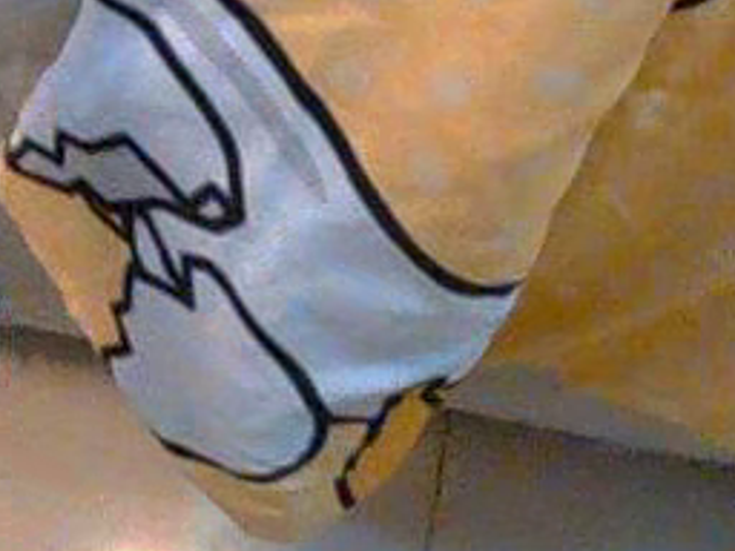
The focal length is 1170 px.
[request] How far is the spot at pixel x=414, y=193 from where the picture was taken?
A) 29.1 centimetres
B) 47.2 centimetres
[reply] A
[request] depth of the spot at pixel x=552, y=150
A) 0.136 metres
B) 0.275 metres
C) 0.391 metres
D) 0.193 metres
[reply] B
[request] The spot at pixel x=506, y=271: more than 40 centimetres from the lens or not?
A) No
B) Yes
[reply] A
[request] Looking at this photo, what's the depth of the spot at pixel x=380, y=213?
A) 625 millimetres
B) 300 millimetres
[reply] B
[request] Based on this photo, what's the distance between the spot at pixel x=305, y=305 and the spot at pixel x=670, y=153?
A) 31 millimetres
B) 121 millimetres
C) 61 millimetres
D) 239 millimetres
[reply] B
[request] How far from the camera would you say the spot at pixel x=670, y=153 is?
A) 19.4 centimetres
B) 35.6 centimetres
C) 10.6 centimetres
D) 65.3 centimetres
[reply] B
